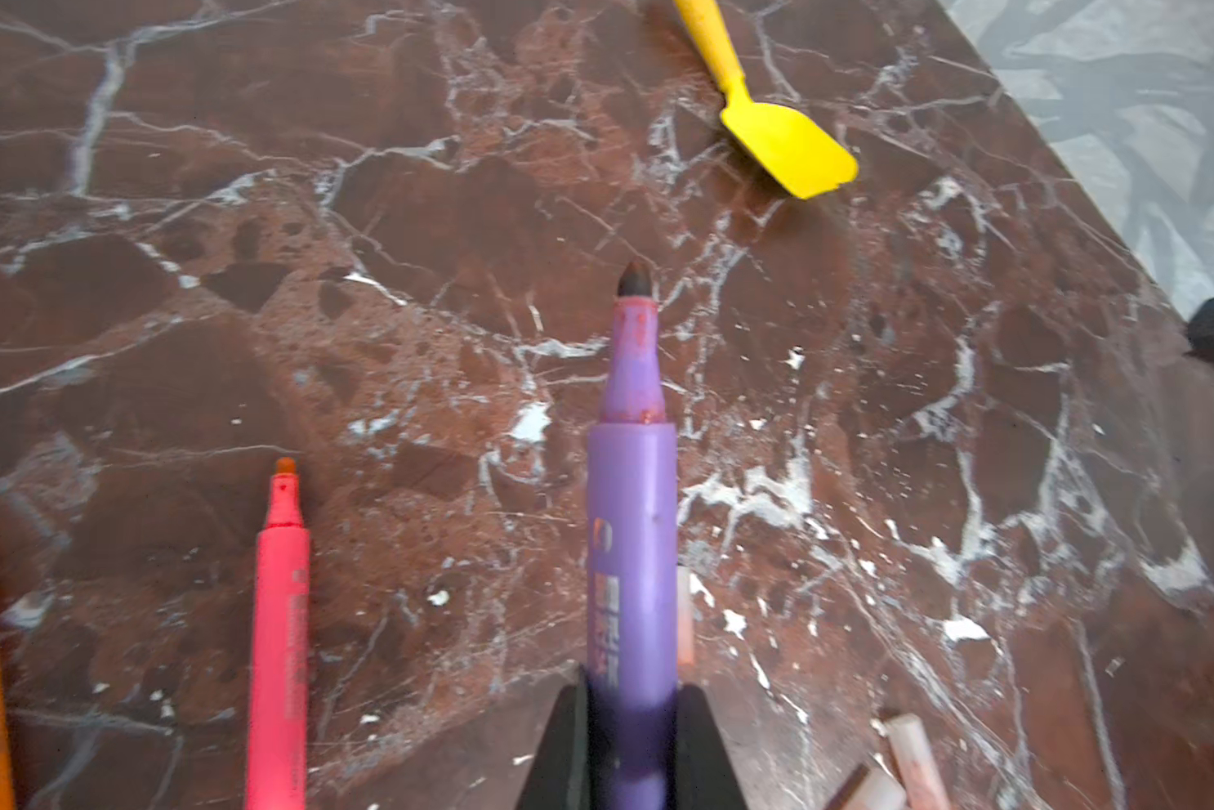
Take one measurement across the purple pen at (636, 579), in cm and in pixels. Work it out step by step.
Physical size: about 1.3 cm
Edges: (588, 579), (676, 579)
Size in the image = 676 - 588 = 88 px
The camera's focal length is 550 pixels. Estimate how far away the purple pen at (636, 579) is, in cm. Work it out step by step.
Distance from the camera = focal length * physical size / size in the image = 550 * 1.3 / 88 = 8.1 cm
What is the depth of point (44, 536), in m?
0.182
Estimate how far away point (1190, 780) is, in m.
0.297
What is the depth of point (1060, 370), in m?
0.394
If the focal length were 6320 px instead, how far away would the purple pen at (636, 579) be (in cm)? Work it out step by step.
Distance from the camera = focal length * physical size / size in the image = 6320 * 1.3 / 88 = 93.4 cm
